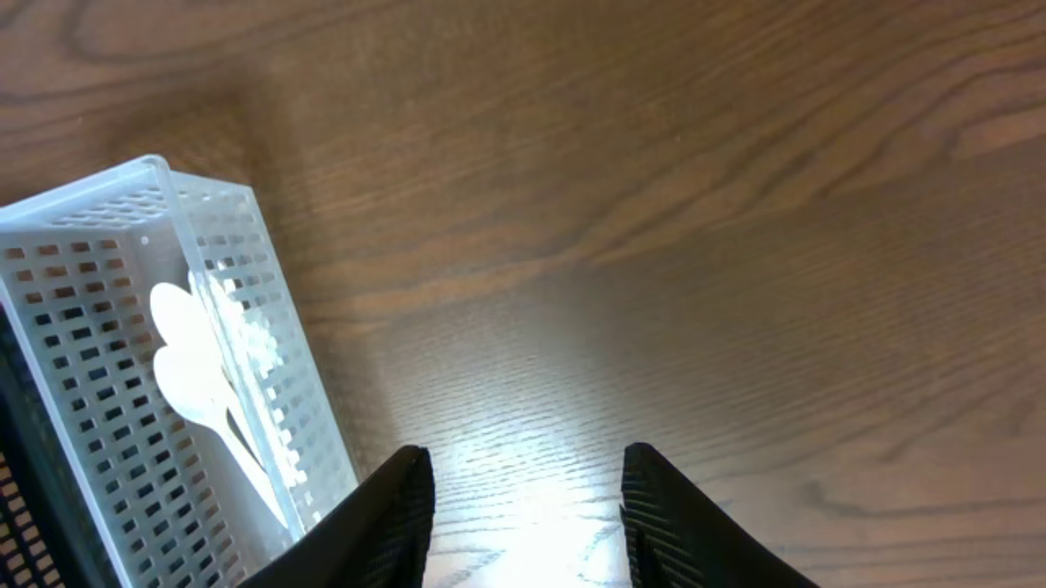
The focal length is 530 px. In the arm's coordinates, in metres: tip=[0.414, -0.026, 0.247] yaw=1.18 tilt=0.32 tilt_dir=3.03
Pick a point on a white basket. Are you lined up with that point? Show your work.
White basket: at (107, 237)
Where the gripper would land: (557, 299)
Error right in the picture ≈ -0.303 m
Error up in the picture ≈ 0.039 m
Picture right, in the arm's axes = (cos(yaw), sin(yaw)) = (cos(1.18), sin(1.18)) = (0.381, 0.925)
Picture up, in the arm's axes = (-sin(yaw), cos(yaw)) = (-0.925, 0.381)
Move = error right × picture right + error up × picture up = -0.303 × (0.381, 0.925) + 0.039 × (-0.925, 0.381) = (-0.152, -0.265) m
New position = tip + move = (0.414, -0.026) + (-0.152, -0.265) = (0.262, -0.291) m
Distance to move = √((-0.152)² + (-0.265)²) = 0.305 m
Lined up (within 0.02 m)? 0.305 ≥ 0.02, so no
